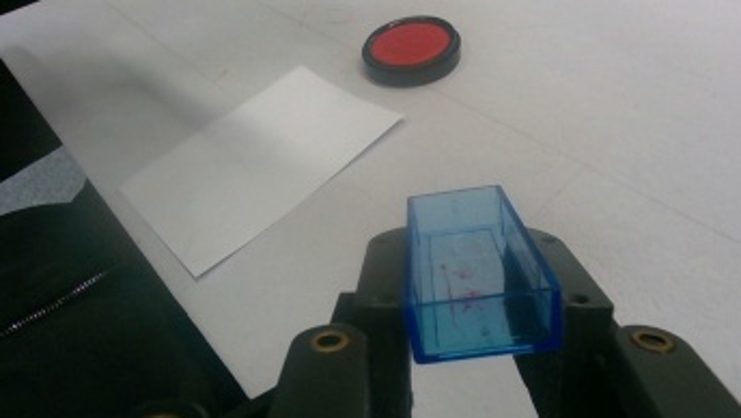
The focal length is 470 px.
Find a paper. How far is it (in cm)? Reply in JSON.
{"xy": [212, 192], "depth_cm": 27.6}
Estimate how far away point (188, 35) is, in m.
0.396
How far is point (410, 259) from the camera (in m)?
0.095
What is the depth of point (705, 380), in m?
0.062
